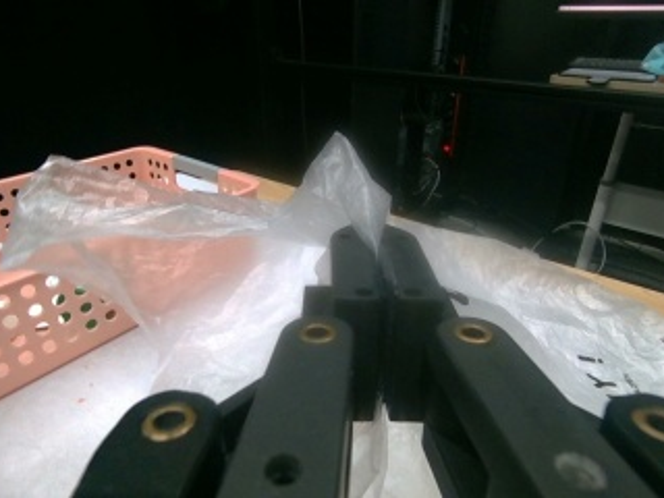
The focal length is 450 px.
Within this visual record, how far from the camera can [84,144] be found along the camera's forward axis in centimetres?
115.7

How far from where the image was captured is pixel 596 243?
1.554 m

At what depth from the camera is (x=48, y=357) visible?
312 millimetres

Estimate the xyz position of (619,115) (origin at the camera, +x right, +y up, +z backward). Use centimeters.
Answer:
(91.8, 42.7, -142.8)

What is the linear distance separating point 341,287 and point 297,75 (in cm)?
145.1

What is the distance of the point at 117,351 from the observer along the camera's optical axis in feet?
1.103

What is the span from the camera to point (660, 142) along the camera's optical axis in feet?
4.426

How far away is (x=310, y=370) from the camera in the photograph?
0.206 ft

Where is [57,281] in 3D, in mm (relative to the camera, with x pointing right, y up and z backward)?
(-183, -21, -298)

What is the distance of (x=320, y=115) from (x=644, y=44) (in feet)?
3.609

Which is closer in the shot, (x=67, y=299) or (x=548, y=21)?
(x=67, y=299)

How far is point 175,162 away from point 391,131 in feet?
4.128

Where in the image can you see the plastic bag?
[206,239]

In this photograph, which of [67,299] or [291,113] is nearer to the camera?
[67,299]

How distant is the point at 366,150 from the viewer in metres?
1.600

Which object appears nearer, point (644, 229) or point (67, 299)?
point (67, 299)

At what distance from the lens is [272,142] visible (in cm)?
142.9

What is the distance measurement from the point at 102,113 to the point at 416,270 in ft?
4.282
